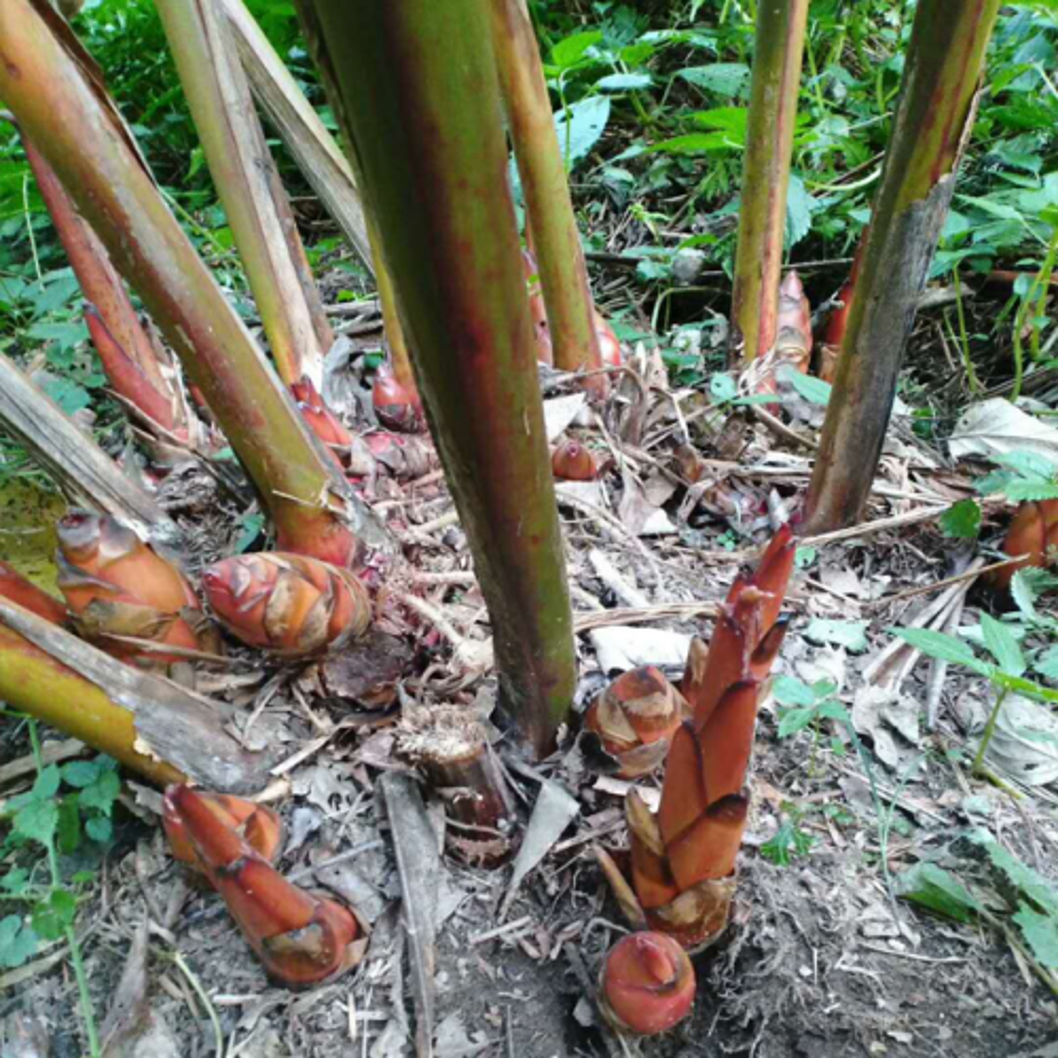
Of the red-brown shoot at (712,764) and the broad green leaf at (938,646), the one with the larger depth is the broad green leaf.
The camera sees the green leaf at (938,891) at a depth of 53 centimeters.
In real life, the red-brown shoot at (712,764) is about 16 centimeters long.
